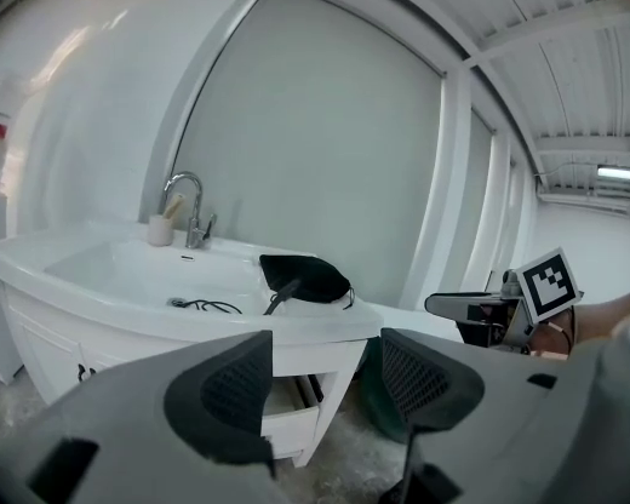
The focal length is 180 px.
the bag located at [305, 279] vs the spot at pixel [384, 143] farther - The spot at pixel [384, 143]
